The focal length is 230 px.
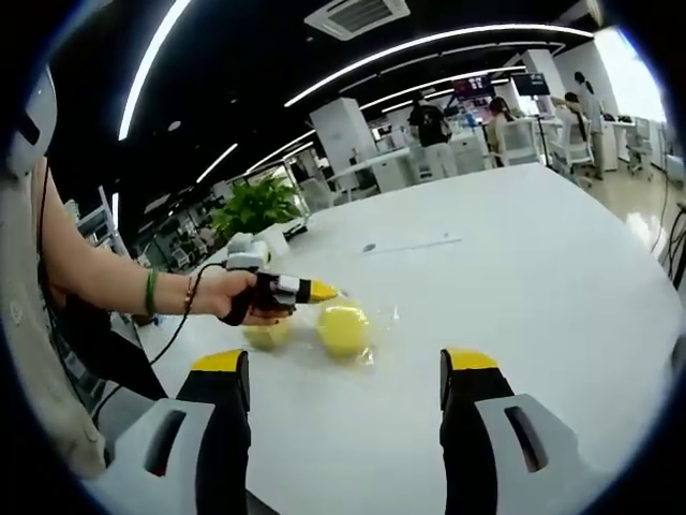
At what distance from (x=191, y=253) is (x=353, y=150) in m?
5.035

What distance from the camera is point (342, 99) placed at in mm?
4744

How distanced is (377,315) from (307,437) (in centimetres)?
22.9

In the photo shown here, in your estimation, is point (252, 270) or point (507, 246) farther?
point (507, 246)

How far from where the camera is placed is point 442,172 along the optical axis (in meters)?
2.518

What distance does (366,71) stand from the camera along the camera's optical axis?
12.587ft

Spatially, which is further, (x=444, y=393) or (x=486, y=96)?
(x=486, y=96)

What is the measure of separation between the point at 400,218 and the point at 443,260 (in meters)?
0.329

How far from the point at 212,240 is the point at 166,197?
6.366 ft

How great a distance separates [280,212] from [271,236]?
99 millimetres

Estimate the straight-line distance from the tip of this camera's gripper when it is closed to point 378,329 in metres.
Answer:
0.230

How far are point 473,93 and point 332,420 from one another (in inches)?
140.59

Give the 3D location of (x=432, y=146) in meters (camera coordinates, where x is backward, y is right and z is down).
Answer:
(-2.376, 1.061, -1.294)

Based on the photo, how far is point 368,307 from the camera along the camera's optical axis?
406 millimetres

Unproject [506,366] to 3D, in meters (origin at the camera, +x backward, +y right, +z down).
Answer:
(-0.189, 0.188, 0.131)

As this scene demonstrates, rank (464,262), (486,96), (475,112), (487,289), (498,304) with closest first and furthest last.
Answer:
(498,304)
(487,289)
(464,262)
(486,96)
(475,112)

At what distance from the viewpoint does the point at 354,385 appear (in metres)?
0.265

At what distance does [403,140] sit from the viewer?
16.422 feet

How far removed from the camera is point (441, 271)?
40.2cm

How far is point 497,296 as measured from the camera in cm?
28.4

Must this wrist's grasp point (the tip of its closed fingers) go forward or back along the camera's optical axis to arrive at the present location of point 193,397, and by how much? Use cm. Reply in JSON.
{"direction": "back", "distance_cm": 6.8}

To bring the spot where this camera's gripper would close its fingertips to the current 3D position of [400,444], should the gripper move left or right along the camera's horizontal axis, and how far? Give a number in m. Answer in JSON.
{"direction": "right", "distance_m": 0.047}

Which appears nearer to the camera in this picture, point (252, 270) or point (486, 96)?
point (252, 270)

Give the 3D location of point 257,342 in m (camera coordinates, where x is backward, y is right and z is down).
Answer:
(-0.413, -0.177, 0.182)

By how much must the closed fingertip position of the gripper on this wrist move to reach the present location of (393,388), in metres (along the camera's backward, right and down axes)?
(-0.111, 0.049, 0.111)

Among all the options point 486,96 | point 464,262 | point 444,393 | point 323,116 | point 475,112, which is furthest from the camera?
point 323,116

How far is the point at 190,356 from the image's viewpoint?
466mm
